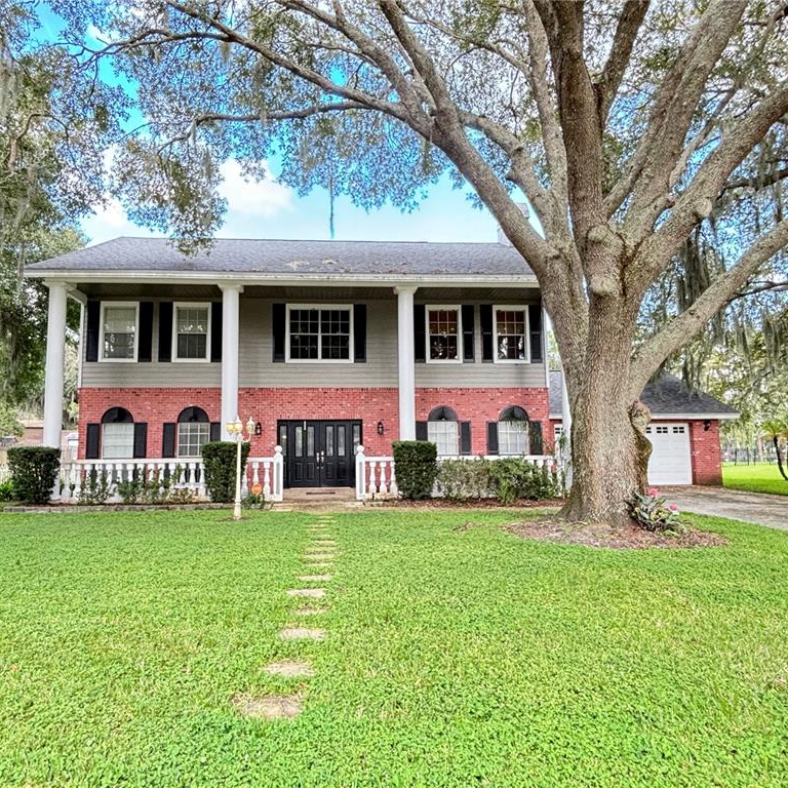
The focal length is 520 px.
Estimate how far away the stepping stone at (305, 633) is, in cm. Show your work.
Edges: (279, 633), (324, 633)
Physical span ≈ 26.5 cm
Span in the image = 324 - 279 = 45 px
Distance = focal length · physical span / span in the image = 520 · 26.5 / 45 = 306.2 cm
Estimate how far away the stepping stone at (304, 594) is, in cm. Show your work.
Edges: (287, 593), (325, 593)
Physical span ≈ 28.7 cm
Span in the image = 325 - 287 = 38 px
Distance = focal length · physical span / span in the image = 520 · 28.7 / 38 = 392.7 cm
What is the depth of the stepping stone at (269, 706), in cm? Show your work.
Edges: (236, 707), (302, 707)
Physical span ≈ 28.6 cm
Span in the image = 302 - 236 = 66 px
Distance = focal length · physical span / span in the image = 520 · 28.6 / 66 = 225.3 cm
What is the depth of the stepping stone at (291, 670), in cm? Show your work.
Edges: (263, 669), (312, 669)
Physical span ≈ 24.4 cm
Span in the image = 312 - 263 = 49 px
Distance = focal length · physical span / span in the image = 520 · 24.4 / 49 = 258.9 cm
